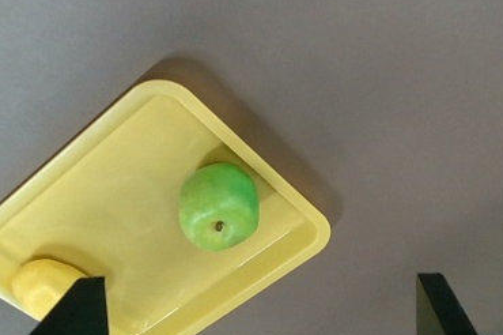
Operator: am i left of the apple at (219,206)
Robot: no
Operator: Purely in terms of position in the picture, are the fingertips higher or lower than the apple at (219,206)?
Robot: lower
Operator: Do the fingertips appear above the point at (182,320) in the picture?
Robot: yes
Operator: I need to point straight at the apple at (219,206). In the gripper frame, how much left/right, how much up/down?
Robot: 57 mm to the left and 80 mm down
